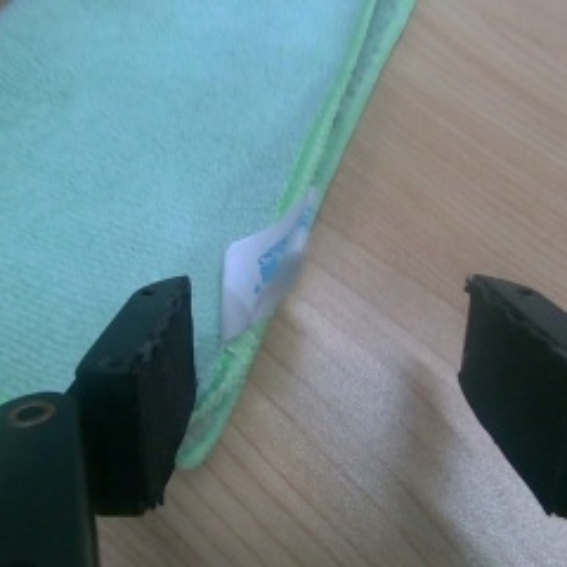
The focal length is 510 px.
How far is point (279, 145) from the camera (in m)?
0.16
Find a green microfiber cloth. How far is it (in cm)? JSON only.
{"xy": [131, 124], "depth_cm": 16.1}
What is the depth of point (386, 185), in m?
0.15
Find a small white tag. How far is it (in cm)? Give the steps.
Position in the image: (263, 256)
Edge pixels: (228, 252), (296, 271)
Span in the image = sqrt((296 - 228)**2 + (271 - 252)**2) = 71 px
True span ~ 1.9 cm
Distance from the camera = focal length * true span / span in the image = 510 * 1.9 / 71 = 13.6 cm
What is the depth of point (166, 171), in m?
0.15
